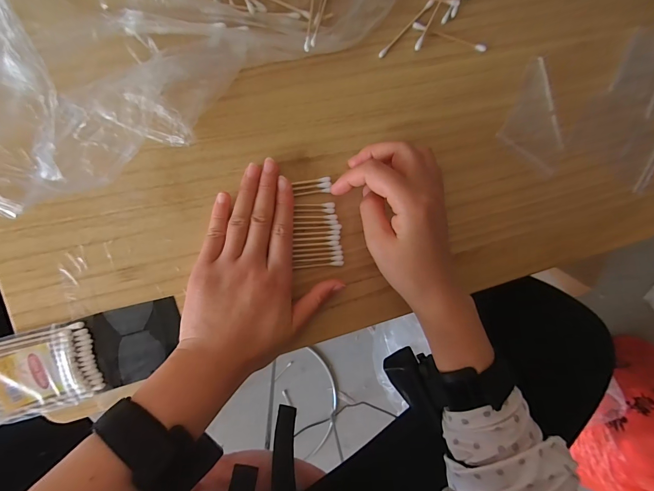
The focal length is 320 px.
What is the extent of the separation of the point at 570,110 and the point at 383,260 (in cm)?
24.6

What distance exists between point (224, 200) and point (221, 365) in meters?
0.124

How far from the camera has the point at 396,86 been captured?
28.9 cm

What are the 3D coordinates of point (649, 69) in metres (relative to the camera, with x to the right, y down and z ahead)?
(0.317, -0.172, 0.317)

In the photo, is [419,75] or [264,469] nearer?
[419,75]

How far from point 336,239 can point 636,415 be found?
2.834 ft

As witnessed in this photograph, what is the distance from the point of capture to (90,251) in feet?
0.847

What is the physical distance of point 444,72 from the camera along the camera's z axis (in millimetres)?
295

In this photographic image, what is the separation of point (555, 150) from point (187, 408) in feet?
1.248

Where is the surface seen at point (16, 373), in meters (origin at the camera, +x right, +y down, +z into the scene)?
(-0.235, 0.097, 0.244)

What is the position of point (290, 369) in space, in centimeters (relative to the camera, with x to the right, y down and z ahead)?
(-9.1, 30.9, 80.1)

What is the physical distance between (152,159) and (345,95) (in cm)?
17.1

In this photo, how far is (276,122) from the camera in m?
0.271

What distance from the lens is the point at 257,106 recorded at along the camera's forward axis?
0.267m

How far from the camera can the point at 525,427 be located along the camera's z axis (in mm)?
237

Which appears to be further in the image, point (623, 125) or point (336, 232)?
point (623, 125)

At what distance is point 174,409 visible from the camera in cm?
20.7

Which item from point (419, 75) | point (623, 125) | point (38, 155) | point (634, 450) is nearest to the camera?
point (38, 155)

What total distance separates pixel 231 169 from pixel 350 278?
139 millimetres

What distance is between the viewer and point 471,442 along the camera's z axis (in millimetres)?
242

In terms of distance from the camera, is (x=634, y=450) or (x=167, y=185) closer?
(x=167, y=185)

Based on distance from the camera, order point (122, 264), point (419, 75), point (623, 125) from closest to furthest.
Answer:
point (122, 264) < point (419, 75) < point (623, 125)

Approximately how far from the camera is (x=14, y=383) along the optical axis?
0.244m
